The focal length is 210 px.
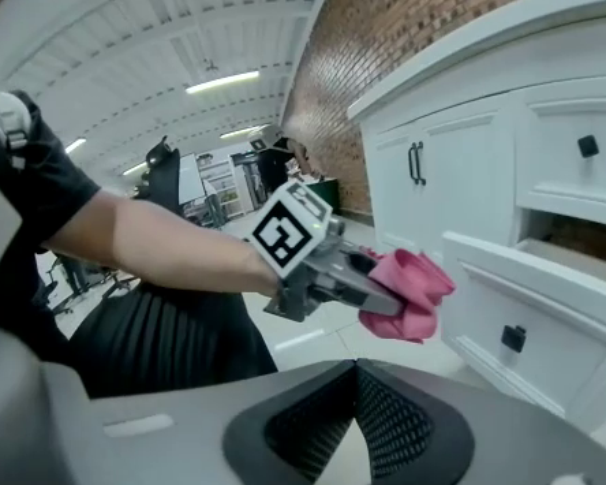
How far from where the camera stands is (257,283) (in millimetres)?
249

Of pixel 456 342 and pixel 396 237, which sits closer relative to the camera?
pixel 456 342

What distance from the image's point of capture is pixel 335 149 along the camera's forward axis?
7.822 ft

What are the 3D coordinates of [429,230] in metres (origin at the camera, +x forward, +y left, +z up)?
(0.558, -0.386, 0.044)

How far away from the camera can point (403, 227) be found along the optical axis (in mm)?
696

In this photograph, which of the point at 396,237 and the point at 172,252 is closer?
the point at 172,252

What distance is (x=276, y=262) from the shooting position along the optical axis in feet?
0.701

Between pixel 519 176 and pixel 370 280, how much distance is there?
363 mm

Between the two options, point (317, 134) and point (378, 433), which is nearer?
point (378, 433)

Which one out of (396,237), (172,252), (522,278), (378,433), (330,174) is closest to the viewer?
(378,433)

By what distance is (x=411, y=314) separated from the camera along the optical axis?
0.186 metres

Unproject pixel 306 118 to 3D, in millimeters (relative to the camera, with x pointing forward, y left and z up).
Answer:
(3249, 21, 2072)

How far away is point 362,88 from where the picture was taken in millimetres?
1474

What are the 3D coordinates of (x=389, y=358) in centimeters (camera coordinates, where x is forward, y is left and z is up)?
(52.9, -25.0, -35.6)

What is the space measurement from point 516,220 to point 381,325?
0.367 metres

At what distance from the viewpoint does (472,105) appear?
0.299 m

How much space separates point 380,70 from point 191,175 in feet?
13.065

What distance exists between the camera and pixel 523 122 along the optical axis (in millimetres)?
204

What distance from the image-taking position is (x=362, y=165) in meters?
1.834

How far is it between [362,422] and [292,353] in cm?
70.2

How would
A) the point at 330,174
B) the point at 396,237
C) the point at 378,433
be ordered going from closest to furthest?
the point at 378,433 → the point at 396,237 → the point at 330,174

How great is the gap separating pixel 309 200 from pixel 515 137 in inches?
15.65

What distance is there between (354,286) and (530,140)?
403mm
